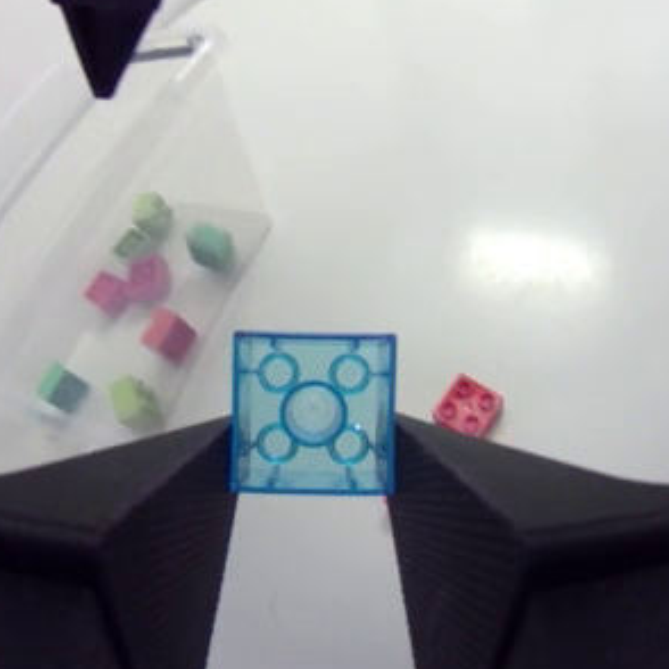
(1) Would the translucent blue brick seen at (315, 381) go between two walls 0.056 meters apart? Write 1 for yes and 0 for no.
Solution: 1
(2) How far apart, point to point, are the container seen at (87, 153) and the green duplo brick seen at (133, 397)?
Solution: 0.223 meters.
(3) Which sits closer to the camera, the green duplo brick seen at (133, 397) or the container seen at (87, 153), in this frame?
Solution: The green duplo brick.
